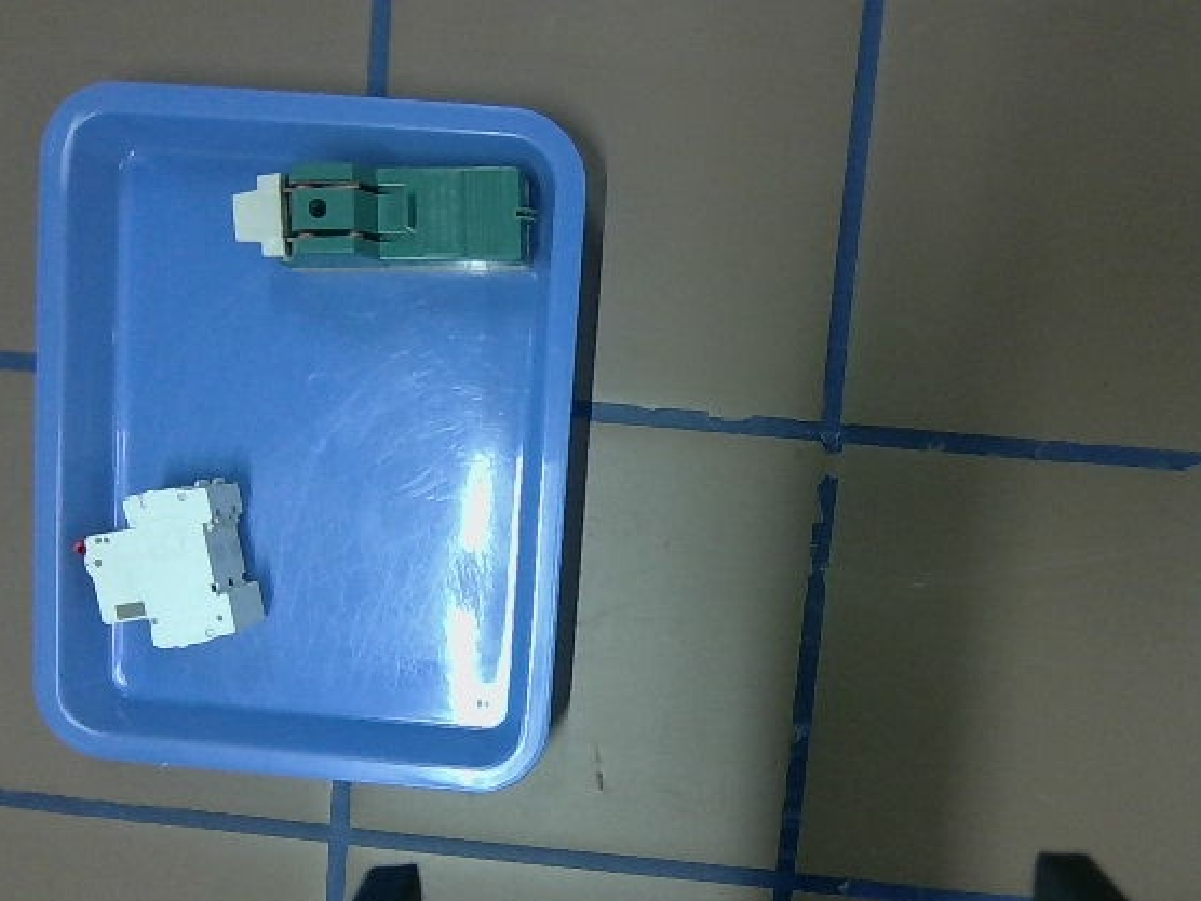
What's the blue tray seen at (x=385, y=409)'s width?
around 0.261 m
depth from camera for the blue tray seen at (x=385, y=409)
around 0.513 m
